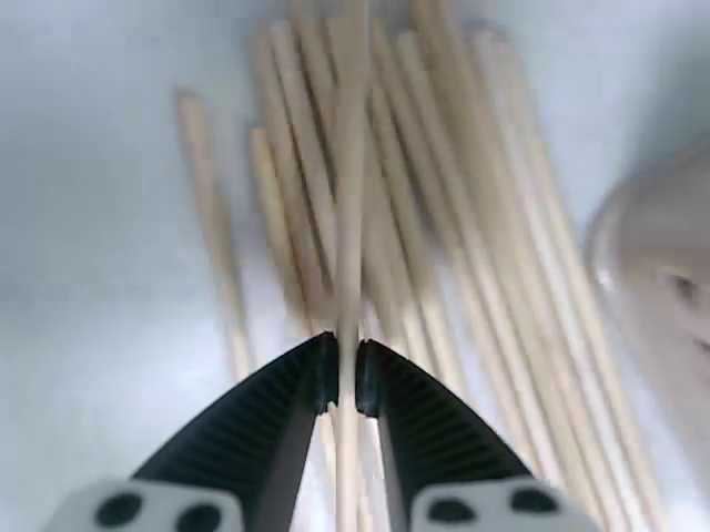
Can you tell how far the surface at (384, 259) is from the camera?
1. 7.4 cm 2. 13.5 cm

2. 13.5 cm

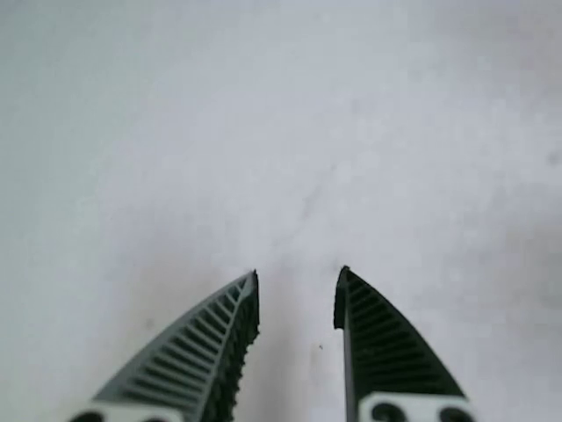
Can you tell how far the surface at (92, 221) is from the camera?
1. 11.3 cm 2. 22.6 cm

2. 22.6 cm

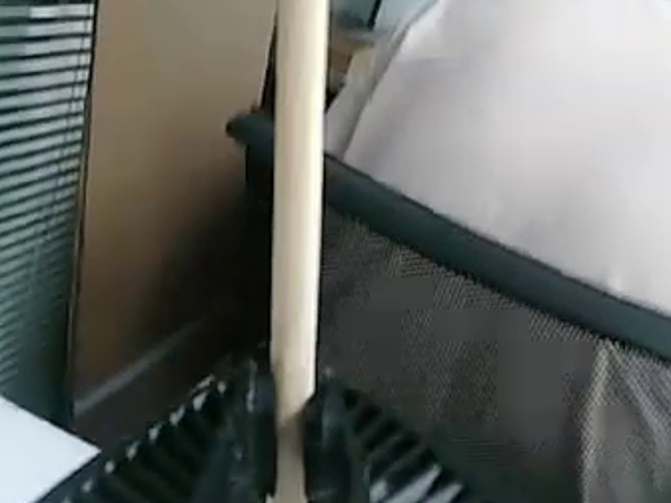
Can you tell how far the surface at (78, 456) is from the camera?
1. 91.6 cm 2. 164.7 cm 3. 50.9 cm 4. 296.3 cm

3. 50.9 cm

